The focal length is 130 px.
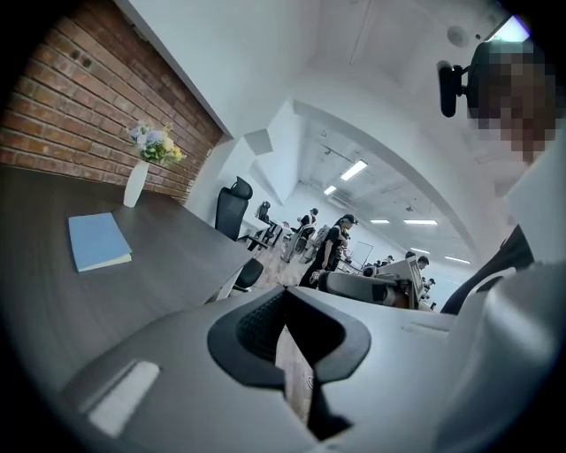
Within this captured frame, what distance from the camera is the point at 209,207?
1092mm

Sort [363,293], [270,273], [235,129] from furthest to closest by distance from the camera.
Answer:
[270,273], [235,129], [363,293]

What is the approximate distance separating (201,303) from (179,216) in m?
0.58

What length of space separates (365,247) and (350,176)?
9.236ft

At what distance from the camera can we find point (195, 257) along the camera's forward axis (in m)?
0.43

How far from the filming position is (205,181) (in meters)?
1.00

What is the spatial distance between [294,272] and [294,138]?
116.62 inches

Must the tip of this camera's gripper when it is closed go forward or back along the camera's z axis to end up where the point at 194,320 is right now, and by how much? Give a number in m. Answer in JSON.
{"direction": "back", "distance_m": 0.059}

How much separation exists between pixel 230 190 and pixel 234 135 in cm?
46.7

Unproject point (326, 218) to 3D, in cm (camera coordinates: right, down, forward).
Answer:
(155.0, -17.9, 474.4)

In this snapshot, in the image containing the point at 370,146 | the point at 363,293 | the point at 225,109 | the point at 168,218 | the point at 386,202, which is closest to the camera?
the point at 363,293

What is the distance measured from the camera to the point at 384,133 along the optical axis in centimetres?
97.9

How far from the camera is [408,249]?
13.043ft

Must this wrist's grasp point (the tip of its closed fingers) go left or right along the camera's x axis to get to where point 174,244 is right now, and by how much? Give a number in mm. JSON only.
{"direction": "left", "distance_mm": 411}

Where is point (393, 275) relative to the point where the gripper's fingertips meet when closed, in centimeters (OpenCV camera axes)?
(14.8, 2.0, 4.2)

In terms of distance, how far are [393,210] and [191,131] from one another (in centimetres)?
514.9

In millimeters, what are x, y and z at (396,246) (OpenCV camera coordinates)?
(4319, 870, 4218)

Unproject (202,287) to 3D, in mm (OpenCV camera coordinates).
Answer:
(-231, 182, 324)

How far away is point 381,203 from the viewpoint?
3789 millimetres

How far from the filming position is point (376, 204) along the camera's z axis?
4.10 metres

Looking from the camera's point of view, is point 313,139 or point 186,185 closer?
point 186,185

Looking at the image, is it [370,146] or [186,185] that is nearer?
[186,185]

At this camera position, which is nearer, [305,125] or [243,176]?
[243,176]

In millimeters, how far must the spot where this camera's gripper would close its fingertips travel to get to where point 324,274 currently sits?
43

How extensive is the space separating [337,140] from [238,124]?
7.924 ft

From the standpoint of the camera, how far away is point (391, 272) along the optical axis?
0.17m

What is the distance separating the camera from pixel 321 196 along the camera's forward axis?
4.75 m
